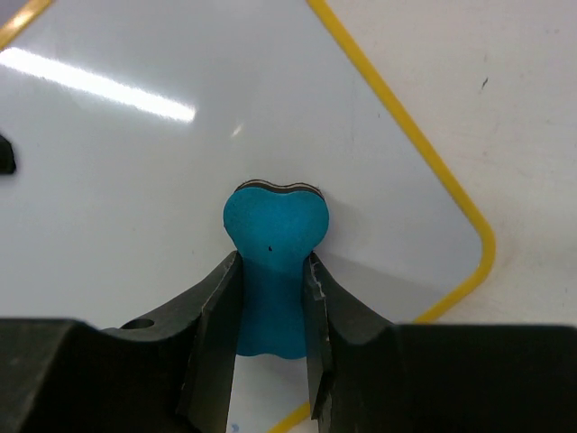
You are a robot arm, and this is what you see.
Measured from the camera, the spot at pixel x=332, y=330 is 7.2 centimetres away.
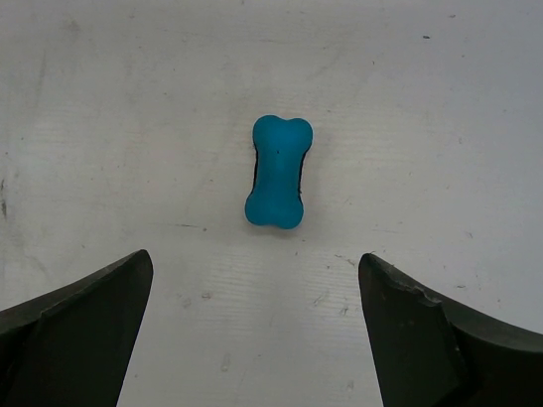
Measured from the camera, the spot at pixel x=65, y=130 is 27.7 centimetres away.
